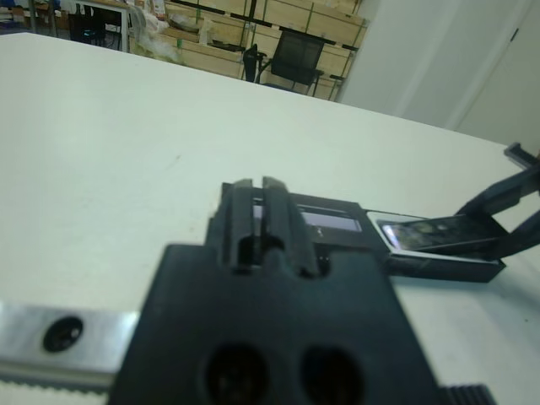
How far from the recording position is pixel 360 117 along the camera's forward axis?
23.50 inches

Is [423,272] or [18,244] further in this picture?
[423,272]

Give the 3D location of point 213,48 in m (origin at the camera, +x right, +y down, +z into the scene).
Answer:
(-0.426, -1.567, 2.509)

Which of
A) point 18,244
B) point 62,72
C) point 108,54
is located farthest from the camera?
point 108,54

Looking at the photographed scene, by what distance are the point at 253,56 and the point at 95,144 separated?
2.322 metres

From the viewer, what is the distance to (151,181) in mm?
204

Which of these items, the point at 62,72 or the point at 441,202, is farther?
the point at 62,72

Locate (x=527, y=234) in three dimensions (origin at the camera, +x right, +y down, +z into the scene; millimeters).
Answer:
(185, 21, 163)

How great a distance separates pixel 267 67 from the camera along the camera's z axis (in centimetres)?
252.4

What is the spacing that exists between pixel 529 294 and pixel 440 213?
10.7 centimetres

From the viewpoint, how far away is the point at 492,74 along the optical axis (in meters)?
2.327

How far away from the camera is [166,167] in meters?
0.228

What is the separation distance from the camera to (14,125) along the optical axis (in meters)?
0.229

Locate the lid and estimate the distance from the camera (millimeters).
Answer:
(331,224), 162 millimeters

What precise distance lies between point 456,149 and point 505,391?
22.54 inches

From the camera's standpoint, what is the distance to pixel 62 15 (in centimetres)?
306.0

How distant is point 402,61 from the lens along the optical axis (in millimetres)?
2347

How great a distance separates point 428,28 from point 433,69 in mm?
360
